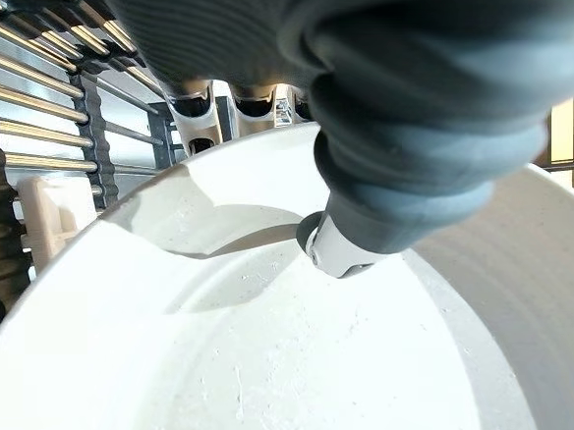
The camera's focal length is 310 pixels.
Tell me the distance from the viewpoint to the spot at (220, 346).
11.1 centimeters.
Check whether the distance from the camera to the spot at (522, 396) exceeds 20 centimeters. (Y/N)
N.
please estimate depth for the spot at (141, 423)
9.9 centimeters.
what is distance of the spot at (168, 371) to the camera
10.7 centimeters.
In this photo, does the spot at (280, 374) lie less than 20 centimeters from the point the shot was taken from? (Y/N)
Y.
